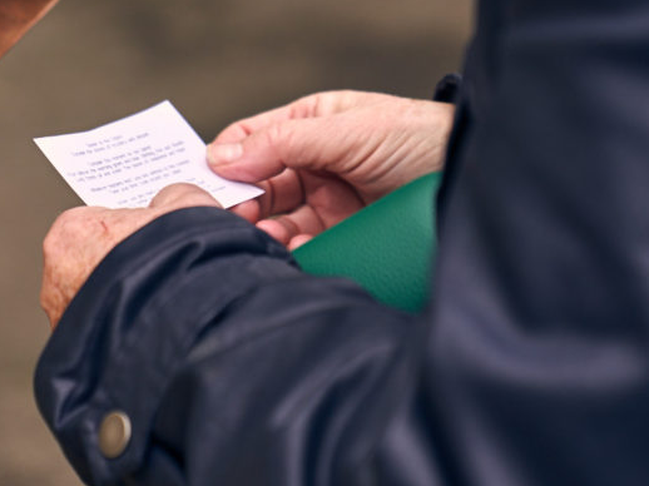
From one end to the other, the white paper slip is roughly 110 mm.
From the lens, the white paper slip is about 1121 mm away.
